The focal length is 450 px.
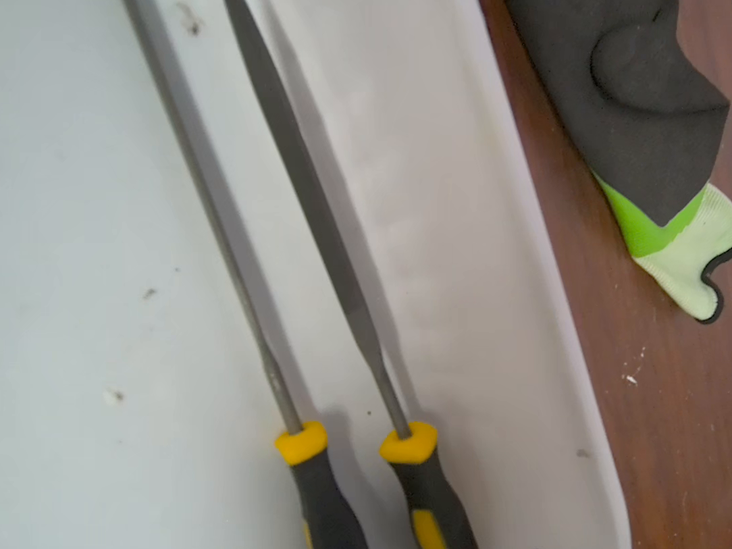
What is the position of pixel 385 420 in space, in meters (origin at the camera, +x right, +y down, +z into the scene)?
(0.007, 0.044, 0.143)

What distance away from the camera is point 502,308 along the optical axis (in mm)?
103

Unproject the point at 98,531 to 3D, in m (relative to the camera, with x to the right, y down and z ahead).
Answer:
(-0.060, 0.055, 0.111)

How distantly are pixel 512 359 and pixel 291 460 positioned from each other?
2.55 inches

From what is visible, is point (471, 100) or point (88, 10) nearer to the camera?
point (471, 100)

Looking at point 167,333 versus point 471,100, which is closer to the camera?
point 471,100

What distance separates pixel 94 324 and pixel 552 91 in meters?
0.177

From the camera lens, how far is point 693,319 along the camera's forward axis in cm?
27.0

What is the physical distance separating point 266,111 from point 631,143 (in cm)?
17.0

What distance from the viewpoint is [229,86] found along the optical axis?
0.132 meters

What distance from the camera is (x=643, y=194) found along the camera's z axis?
21.1 centimetres

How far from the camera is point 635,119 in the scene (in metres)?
0.208

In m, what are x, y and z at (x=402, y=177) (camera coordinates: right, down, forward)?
(0.010, -0.021, 0.111)

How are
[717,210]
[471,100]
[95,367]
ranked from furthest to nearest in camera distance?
[717,210] > [95,367] > [471,100]

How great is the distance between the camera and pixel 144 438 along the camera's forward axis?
117 mm

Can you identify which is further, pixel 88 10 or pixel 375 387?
pixel 375 387

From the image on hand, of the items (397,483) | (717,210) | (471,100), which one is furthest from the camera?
(717,210)

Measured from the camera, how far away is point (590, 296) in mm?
216

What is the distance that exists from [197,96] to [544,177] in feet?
0.469

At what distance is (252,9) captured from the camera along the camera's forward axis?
0.414 feet

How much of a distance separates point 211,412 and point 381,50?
0.091 metres

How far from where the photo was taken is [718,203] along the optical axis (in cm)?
24.4

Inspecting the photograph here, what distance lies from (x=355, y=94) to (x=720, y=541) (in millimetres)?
372
